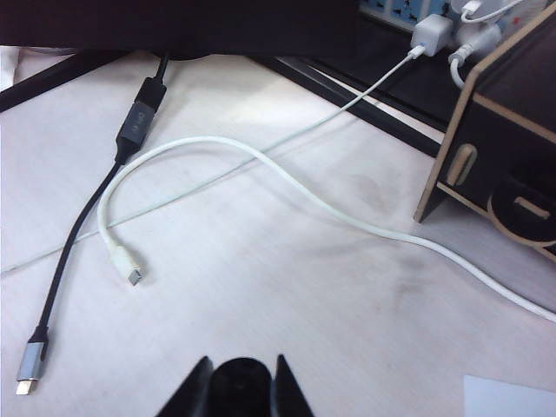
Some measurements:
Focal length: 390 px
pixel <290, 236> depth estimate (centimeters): 27.2
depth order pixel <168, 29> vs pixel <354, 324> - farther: pixel <168, 29>
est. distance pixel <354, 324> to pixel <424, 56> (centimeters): 28.3
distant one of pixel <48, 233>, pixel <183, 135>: pixel <183, 135>
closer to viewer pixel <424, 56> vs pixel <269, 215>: pixel <269, 215>
